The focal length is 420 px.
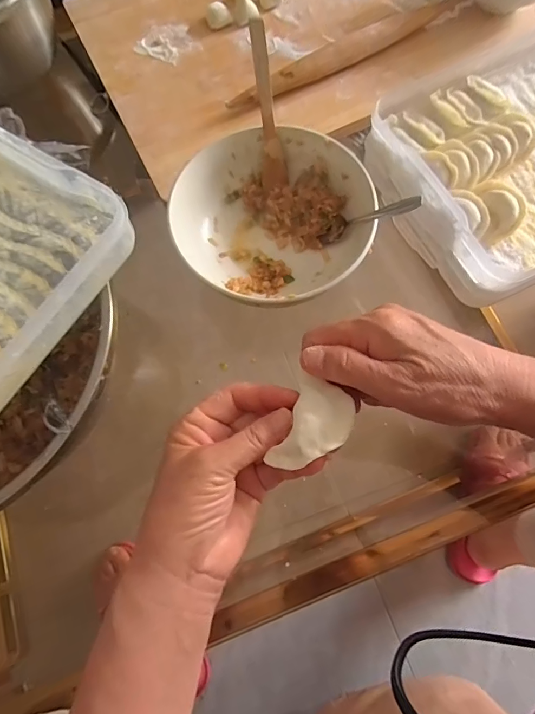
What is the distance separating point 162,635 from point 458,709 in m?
0.499

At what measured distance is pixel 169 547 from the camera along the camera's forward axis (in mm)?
218

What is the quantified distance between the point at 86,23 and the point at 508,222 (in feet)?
1.852

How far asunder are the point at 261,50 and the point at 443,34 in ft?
0.947

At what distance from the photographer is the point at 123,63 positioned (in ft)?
1.664

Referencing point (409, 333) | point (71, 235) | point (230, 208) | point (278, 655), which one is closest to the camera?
point (409, 333)

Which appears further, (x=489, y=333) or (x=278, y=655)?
(x=489, y=333)

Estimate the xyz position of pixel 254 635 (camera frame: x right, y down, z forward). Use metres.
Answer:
(-0.021, 0.458, 0.685)

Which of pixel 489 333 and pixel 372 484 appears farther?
pixel 489 333

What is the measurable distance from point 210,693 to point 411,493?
17.77 inches

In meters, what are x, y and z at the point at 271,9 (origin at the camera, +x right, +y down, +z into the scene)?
(0.005, -0.429, 0.515)

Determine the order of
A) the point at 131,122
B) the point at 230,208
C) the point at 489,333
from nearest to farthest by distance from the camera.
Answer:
the point at 230,208 → the point at 131,122 → the point at 489,333

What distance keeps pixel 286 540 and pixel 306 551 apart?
4.0 centimetres

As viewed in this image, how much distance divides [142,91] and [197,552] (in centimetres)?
50.0

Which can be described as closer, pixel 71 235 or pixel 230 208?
pixel 71 235

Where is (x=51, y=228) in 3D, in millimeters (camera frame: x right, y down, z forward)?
(-166, -98, 320)

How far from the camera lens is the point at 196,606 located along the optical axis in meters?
0.231

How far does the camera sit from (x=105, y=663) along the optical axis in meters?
0.210

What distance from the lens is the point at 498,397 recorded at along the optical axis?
0.718 ft

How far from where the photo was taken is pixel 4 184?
336mm

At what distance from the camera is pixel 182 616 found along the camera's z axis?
0.742ft

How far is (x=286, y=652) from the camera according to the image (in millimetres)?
681

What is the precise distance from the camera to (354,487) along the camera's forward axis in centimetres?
73.4
